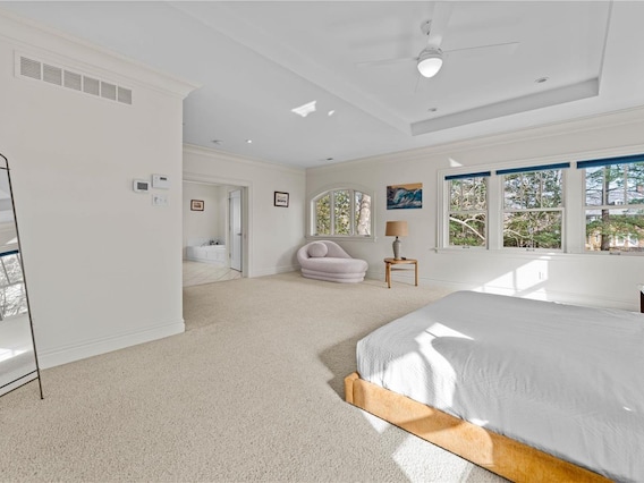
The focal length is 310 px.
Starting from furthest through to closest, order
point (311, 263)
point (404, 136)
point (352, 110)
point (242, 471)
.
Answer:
1. point (311, 263)
2. point (404, 136)
3. point (352, 110)
4. point (242, 471)

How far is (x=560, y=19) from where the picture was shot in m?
2.50

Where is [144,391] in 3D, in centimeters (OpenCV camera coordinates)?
(-115, 97, 193)

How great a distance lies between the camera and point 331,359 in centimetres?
246

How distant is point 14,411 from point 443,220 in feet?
18.9

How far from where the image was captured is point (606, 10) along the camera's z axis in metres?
2.38

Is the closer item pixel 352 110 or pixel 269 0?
pixel 269 0

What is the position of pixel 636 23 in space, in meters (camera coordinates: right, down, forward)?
(2.19, -1.52, 2.26)

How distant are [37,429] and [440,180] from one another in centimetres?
581

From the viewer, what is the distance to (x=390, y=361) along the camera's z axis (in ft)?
5.47

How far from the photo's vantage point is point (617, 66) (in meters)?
2.91

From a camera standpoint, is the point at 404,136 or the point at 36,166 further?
the point at 404,136

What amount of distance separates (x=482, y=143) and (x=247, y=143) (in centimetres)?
391

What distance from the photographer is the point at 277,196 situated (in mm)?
7069

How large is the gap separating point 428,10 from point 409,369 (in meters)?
2.48

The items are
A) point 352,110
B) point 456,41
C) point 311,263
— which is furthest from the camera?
point 311,263

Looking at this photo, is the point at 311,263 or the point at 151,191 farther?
the point at 311,263

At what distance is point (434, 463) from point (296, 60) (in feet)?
10.3

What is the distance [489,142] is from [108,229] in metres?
5.39

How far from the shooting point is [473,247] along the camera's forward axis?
5.39m

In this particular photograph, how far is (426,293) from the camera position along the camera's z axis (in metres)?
5.08

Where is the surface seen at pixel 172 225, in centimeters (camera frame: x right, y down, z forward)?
(-147, -16, 294)

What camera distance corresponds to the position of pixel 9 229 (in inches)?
77.3
